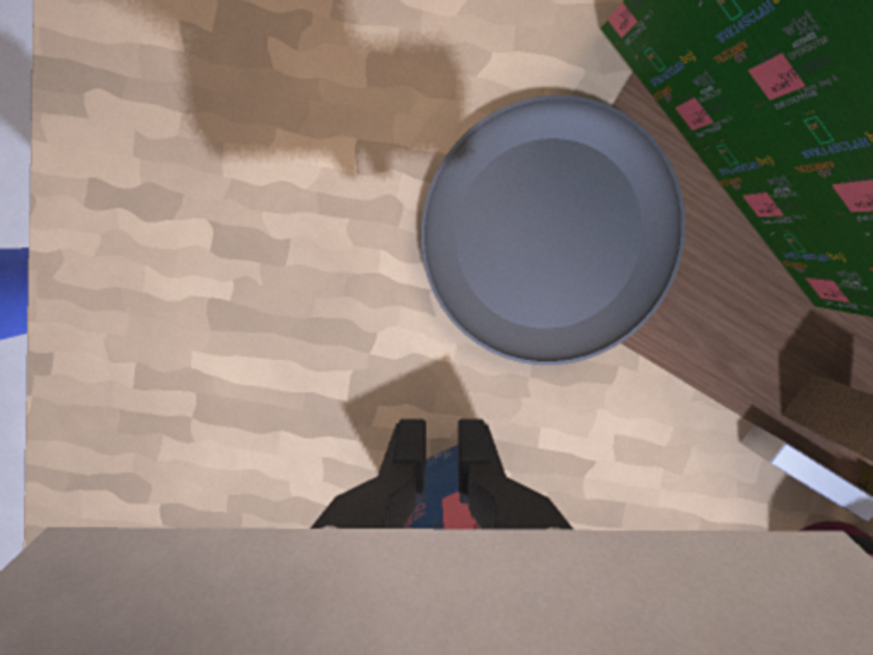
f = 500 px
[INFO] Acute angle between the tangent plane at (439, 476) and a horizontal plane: 90°
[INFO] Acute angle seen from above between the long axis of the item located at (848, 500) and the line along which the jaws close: 31°
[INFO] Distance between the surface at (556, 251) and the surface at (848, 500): 21.2 centimetres
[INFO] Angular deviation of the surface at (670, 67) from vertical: 0°
